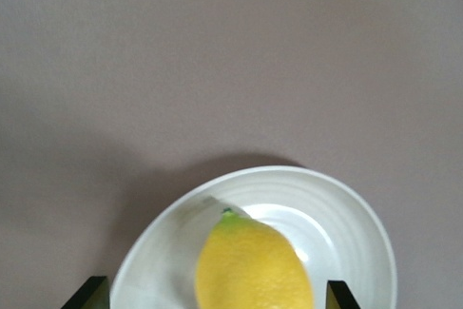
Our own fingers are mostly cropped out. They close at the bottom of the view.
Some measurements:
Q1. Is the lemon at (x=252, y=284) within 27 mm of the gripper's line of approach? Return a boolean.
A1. true

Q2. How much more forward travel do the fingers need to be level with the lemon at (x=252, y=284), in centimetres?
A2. 1.3

